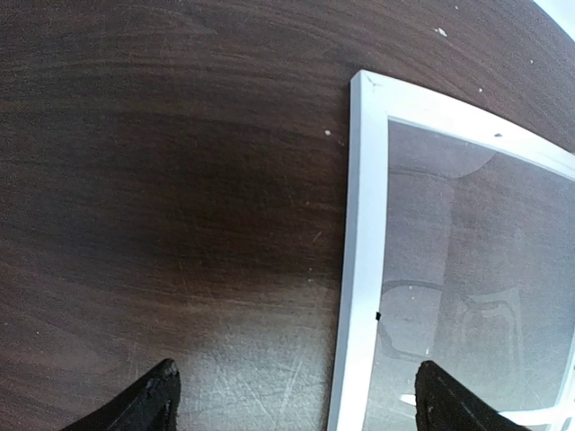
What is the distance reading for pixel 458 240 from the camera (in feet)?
0.598

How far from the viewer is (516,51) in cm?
21.2

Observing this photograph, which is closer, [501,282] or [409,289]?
[409,289]

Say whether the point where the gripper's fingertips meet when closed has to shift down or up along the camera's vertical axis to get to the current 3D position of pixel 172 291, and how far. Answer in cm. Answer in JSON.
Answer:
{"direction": "up", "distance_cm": 2.0}

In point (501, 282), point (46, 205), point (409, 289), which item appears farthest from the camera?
point (501, 282)

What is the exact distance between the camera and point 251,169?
5.94 inches

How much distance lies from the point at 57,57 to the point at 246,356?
0.679ft

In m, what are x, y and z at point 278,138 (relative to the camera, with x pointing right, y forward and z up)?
(-0.008, 0.155, 0.045)

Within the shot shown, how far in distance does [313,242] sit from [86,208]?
4.76 inches

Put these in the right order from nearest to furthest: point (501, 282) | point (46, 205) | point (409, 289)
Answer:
point (46, 205) → point (409, 289) → point (501, 282)

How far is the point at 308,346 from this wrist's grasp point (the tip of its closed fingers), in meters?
0.065

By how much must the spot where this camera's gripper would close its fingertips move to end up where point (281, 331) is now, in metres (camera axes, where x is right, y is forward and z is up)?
(-0.008, 0.060, -0.004)

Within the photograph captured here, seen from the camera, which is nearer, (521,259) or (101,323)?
(101,323)

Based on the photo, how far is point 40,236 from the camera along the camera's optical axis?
0.403 feet

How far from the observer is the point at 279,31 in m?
0.155

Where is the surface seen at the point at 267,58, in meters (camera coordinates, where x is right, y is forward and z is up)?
(-0.016, 0.153, 0.094)

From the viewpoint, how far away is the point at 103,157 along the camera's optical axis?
0.132m

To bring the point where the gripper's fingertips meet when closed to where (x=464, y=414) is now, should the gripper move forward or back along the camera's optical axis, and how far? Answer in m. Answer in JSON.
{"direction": "back", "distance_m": 0.034}

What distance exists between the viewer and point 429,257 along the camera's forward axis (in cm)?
17.5

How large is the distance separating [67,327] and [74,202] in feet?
0.222

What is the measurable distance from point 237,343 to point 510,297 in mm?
211

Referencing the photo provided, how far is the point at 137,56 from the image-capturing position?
0.445 feet

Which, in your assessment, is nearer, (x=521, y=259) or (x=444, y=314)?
(x=444, y=314)

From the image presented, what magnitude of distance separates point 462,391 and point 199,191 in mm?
138

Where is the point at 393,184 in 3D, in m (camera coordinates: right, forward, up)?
(0.058, 0.170, 0.024)

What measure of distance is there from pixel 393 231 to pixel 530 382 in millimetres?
242

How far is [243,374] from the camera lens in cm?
14.8
